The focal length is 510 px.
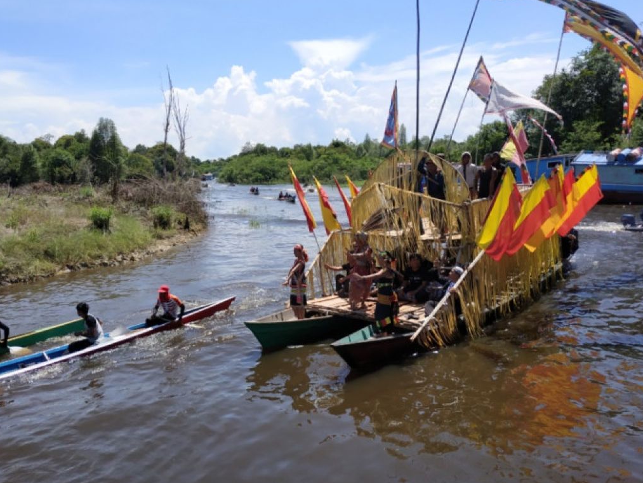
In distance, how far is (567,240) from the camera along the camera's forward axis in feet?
54.0

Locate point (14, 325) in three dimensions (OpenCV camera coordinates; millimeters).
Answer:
(-7740, 2120, 12404)

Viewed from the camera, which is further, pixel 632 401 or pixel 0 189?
pixel 0 189

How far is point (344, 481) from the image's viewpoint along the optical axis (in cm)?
615

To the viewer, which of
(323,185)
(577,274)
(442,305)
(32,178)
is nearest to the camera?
(442,305)

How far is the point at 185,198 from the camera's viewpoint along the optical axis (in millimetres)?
28661

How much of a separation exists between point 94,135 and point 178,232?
22208 millimetres

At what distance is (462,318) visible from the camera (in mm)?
10373

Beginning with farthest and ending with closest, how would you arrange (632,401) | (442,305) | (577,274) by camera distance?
1. (577,274)
2. (442,305)
3. (632,401)

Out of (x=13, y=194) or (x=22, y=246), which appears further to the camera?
(x=13, y=194)

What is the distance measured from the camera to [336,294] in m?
12.2

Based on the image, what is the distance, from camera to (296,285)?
34.9ft

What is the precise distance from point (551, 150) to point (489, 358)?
132ft

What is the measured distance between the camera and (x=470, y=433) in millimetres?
7070

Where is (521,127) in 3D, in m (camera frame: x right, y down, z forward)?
(6.88, -3.93, 17.82)

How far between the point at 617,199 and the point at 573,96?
13.8 meters

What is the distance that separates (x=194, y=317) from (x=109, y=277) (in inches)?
263

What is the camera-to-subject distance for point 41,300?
14600 millimetres

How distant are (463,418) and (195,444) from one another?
390cm

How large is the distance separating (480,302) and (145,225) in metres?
18.3

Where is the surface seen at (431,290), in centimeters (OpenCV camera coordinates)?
(229, 101, 1070)

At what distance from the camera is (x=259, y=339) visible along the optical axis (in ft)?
33.4

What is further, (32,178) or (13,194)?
(32,178)
